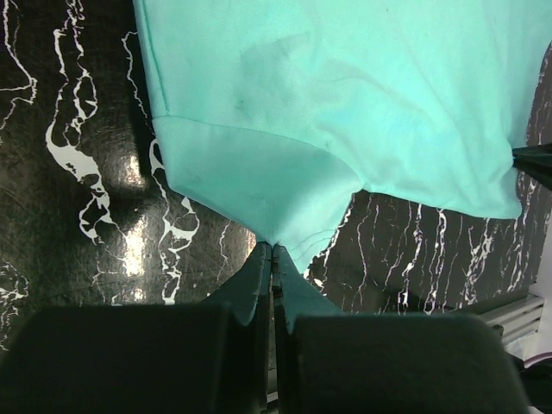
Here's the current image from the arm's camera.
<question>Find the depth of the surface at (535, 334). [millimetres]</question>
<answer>Around 710 millimetres.</answer>
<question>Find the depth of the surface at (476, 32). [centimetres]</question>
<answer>Maybe 39 centimetres.</answer>
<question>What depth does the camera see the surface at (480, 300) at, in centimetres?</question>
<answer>The camera is 53 centimetres from the surface at (480, 300).</answer>
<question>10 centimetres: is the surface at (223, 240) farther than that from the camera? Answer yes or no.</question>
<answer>Yes</answer>
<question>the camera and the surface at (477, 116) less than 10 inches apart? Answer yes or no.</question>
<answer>No</answer>
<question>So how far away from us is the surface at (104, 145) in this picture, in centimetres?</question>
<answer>Somewhere near 20 centimetres.</answer>
